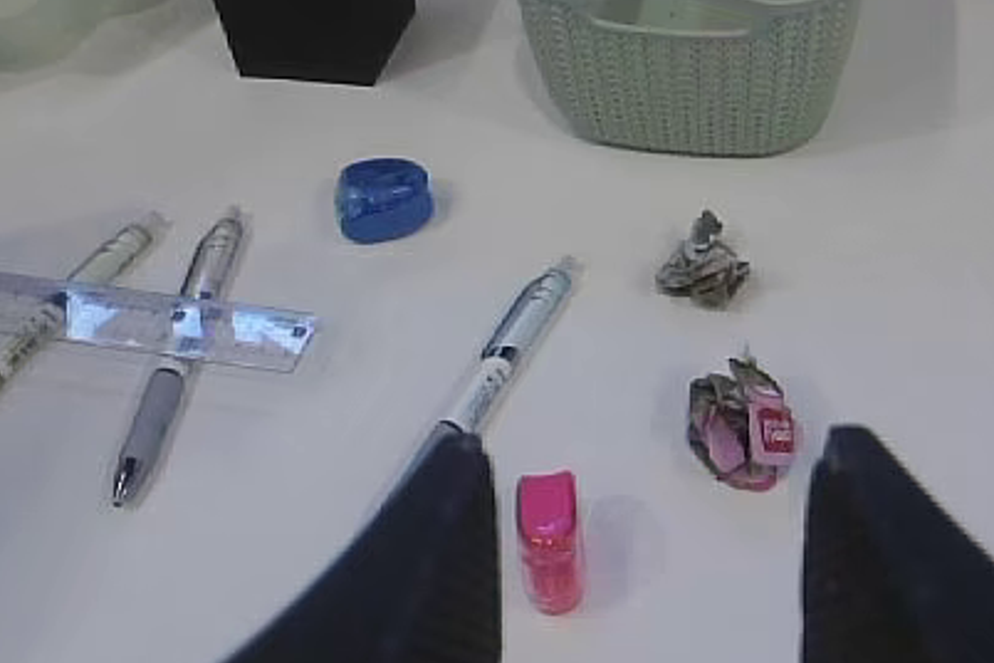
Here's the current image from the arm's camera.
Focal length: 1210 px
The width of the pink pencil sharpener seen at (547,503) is 0.019 metres.
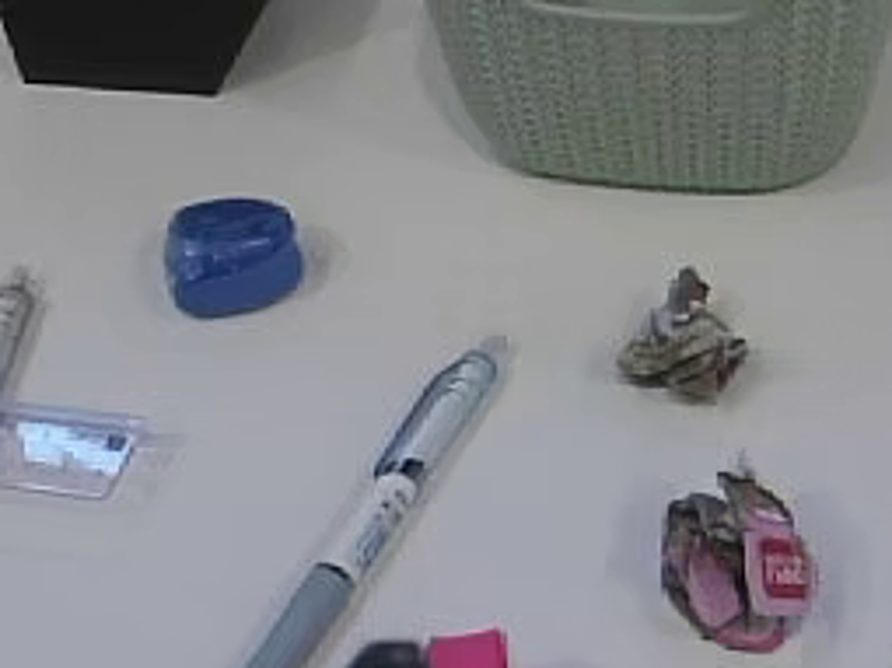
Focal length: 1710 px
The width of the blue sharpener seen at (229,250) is 0.040 metres.
